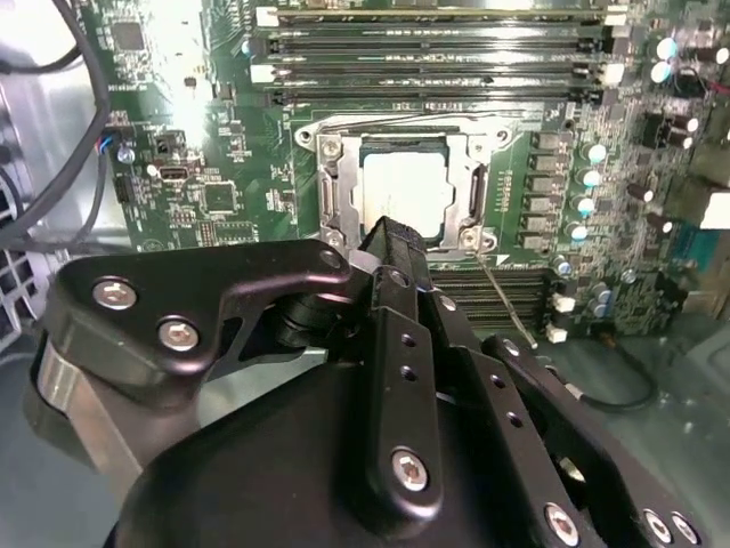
**Question:** Who's farther from the camera here, pixel (217, 252) or pixel (186, 126)? Answer in JSON.
**Answer:** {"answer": "pixel (186, 126)"}

**Question:** In three-dimensional space, how far apart are pixel (729, 416) and pixel (186, 126) in m? Roughly is fine. Answer in JSON.
**Answer:** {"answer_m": 0.28}

**Question:** Work out how far pixel (729, 416) is from the camera's viewpoint. Give it in m. Roughly is fine. Answer in JSON.
**Answer:** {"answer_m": 0.19}

**Question:** Of pixel (75, 391) and pixel (187, 37), is the latter farther from the camera? Answer in JSON.
**Answer:** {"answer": true}

**Question:** Work out how far pixel (172, 144) is from the camera's viewpoint. Give it in m. Roughly is fine. Answer in JSON.
**Answer:** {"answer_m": 0.22}

**Question:** What's the camera depth reading for pixel (330, 87) in m? Roughly is fine. Answer in JSON.
**Answer:** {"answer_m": 0.21}

